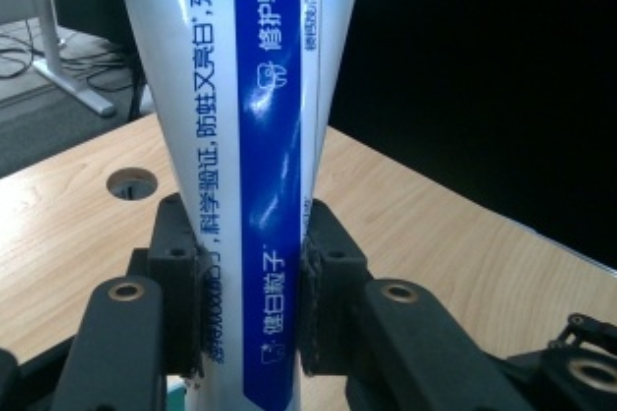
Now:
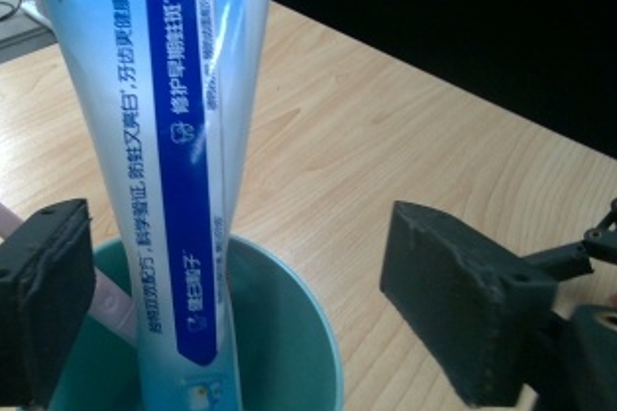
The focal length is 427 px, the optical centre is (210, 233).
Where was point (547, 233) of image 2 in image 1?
[520, 330]
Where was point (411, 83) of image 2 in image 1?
[399, 181]
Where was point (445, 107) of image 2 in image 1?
[429, 204]
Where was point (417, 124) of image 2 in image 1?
[405, 223]
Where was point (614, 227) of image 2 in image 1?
[573, 337]
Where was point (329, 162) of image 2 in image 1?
hidden
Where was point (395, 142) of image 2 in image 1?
[387, 241]
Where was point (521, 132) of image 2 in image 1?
[497, 230]
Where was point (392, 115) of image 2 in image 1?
[383, 213]
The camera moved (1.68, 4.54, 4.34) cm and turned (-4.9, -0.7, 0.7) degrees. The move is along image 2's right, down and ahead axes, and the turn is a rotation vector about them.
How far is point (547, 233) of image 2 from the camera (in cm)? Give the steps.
In image 1: (520, 330)
Lens distortion: small
With the camera's turn undone = (520, 330) rotated by (4.9, 0.7, -0.7) degrees = (524, 289)
Parallax in y = 289 − 233 = 56 px
Pixels from centre = 289 − 233 = 56 px
Depth = (focal length × move down − pixels from centre × move ahead) ÷ parallax = (427 × 4.54 − 56 × 4.34) ÷ 56 = (1938.58 − 243.04) ÷ 56 = 1695.54 ÷ 56 = 30.3 cm
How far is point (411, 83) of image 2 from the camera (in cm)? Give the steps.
In image 1: (399, 181)
Lens distortion: small
With the camera's turn undone = (399, 181) rotated by (4.9, 0.7, -0.7) degrees = (407, 141)
Parallax in y = 141 − 83 = 58 px
Pixels from centre = 141 − 233 = -92 px
Depth = (focal length × move down − pixels from centre × move ahead) ÷ parallax = (427 × 4.54 − (-92) × 4.34) ÷ 58 = (1938.58 − (-399.28)) ÷ 58 = 2337.86 ÷ 58 = 40.3 cm
